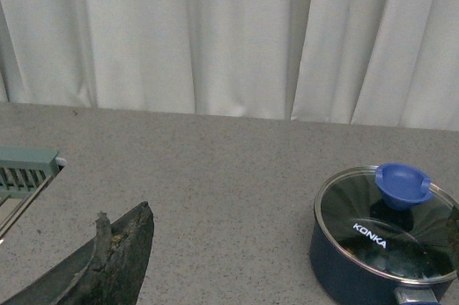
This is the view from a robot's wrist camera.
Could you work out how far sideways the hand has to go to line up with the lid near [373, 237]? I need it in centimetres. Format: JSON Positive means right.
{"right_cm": 10}
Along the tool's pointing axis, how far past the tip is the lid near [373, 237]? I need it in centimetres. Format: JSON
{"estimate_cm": 18}
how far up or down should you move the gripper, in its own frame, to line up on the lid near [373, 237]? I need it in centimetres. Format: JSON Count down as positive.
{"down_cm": 18}
